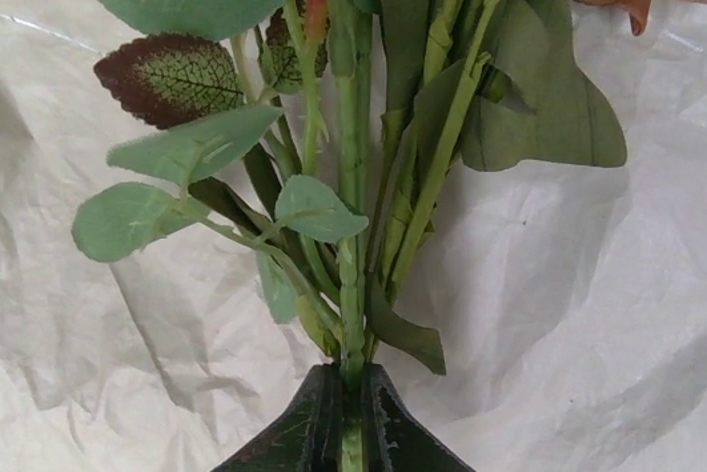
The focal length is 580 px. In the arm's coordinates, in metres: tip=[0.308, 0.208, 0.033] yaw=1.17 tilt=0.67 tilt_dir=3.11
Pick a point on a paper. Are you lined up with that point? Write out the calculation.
Paper: pixel (674, 302)
Where the gripper would land if lowered vertically: (365, 357)
Offset right in the image ~ 0.076 m
Offset up in the image ~ 0.023 m
Image right, in the arm's axes = (cos(yaw), sin(yaw)) = (cos(1.17), sin(1.17)) = (0.390, 0.921)
Image up, in the arm's axes = (-sin(yaw), cos(yaw)) = (-0.921, 0.390)
Move = offset right * image right + offset up * image up = 0.076 * (0.390, 0.921) + 0.023 * (-0.921, 0.390) = (0.008, 0.079) m
New position = tip + move = (0.308, 0.208) + (0.008, 0.079) = (0.316, 0.287) m
Length of the move = sqrt(0.008**2 + 0.079**2) = 0.079 m
Lined up (within 0.02 m)? 0.079 >= 0.02, so no
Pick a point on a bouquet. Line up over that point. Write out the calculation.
Bouquet: pixel (493, 104)
Where the gripper would land if lowered vertically: (365, 357)
Offset right in the image ~ 0.032 m
Offset up in the image ~ 0.067 m
Image right, in the arm's axes = (cos(yaw), sin(yaw)) = (cos(1.17), sin(1.17)) = (0.390, 0.921)
Image up, in the arm's axes = (-sin(yaw), cos(yaw)) = (-0.921, 0.390)
Move = offset right * image right + offset up * image up = 0.032 * (0.390, 0.921) + 0.067 * (-0.921, 0.390) = (-0.049, 0.056) m
New position = tip + move = (0.308, 0.208) + (-0.049, 0.056) = (0.259, 0.264) m
Length of the move = sqrt((-0.049)**2 + 0.056**2) = 0.074 m
Already lined up (within 0.02 m)? 0.074 >= 0.02, so no
